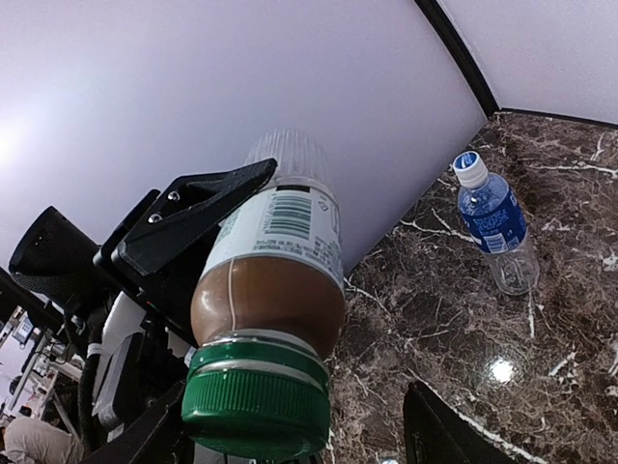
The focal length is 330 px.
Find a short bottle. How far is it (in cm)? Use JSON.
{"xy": [268, 306], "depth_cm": 8.9}
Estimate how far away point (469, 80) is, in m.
0.63
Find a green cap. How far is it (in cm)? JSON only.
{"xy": [256, 403], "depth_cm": 6.8}
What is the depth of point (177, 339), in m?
0.17
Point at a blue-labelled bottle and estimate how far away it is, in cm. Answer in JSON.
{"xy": [490, 210], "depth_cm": 28.8}
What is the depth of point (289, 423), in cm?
6.8
